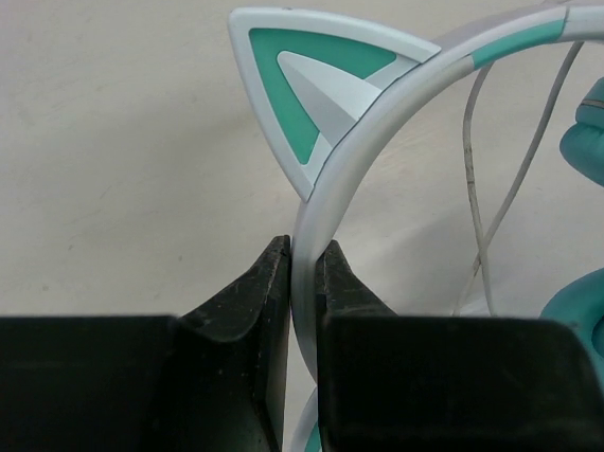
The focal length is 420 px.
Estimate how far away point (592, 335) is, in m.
0.17
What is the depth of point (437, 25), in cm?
31.8
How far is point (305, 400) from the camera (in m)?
0.29
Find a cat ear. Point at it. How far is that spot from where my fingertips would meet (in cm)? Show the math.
Where the fingertips would meet: pixel (307, 248), depth ≈ 14.9 cm
Cat ear: pixel (315, 70), depth ≈ 10.7 cm
Forward = object depth - fingertip depth = 10.7 - 14.9 = -4.2 cm
Right of the fingertips ≈ 0.3 cm
Down from the fingertips ≈ -5.1 cm
Total distance = √(forward² + right² + down²) = √((-4.2)² + 0.3² + (-5.1)²) = 6.6 cm
